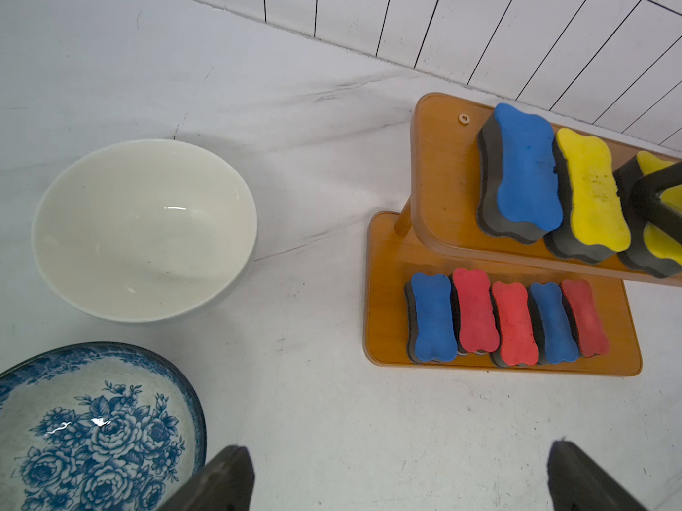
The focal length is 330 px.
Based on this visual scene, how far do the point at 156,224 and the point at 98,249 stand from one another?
0.143 ft

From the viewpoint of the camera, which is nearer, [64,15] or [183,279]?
[183,279]

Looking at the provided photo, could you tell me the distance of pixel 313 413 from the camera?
253 mm

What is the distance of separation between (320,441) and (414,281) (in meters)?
0.137

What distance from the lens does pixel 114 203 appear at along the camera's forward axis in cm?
25.8

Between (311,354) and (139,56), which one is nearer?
(311,354)

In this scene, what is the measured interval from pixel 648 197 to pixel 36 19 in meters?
0.490

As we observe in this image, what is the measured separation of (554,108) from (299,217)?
0.405 metres

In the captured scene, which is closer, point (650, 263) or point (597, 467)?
point (597, 467)

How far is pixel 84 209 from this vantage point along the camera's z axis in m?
0.242

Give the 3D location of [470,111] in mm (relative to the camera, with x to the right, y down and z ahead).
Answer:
(80, -82, 195)

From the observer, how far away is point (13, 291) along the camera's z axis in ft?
0.856

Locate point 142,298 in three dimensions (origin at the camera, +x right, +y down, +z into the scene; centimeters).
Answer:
(-13.4, 2.9, 25.2)

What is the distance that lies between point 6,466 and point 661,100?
73.1cm

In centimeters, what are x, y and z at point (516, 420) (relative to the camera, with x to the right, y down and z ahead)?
(15.5, 13.7, 26.8)

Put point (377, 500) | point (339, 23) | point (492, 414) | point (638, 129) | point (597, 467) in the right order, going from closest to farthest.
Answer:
point (597, 467) → point (377, 500) → point (492, 414) → point (339, 23) → point (638, 129)

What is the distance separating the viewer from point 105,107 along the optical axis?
0.325 m

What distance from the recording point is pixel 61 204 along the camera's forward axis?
230 millimetres

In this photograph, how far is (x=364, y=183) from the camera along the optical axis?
13.24 inches

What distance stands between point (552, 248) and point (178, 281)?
0.257 metres

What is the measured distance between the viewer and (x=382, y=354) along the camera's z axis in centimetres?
26.8

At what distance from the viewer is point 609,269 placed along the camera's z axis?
6.59 inches

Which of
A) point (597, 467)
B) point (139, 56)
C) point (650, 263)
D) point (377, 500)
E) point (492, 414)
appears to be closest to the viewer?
point (597, 467)
